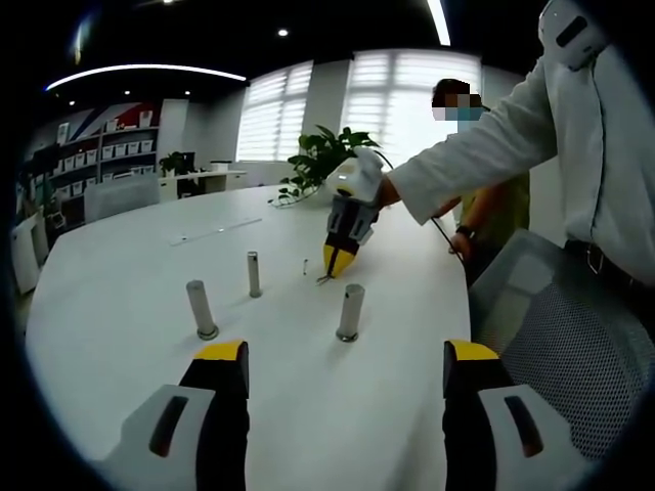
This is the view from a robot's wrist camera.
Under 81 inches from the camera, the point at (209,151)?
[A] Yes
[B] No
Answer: B
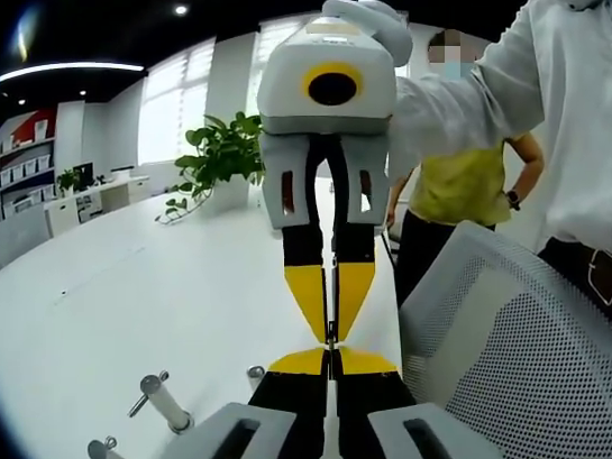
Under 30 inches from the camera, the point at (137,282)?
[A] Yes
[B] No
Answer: A
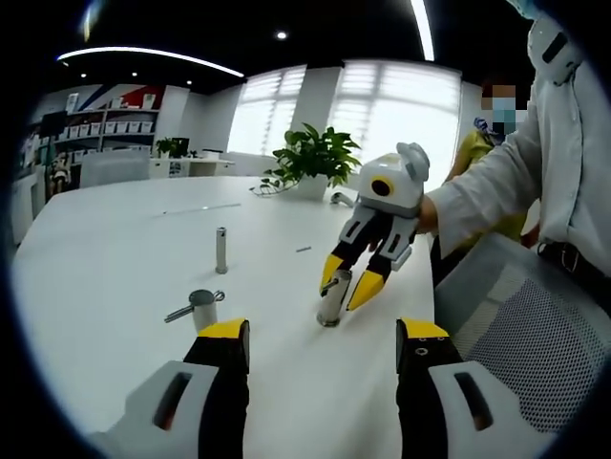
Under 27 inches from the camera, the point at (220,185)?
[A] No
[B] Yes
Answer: A
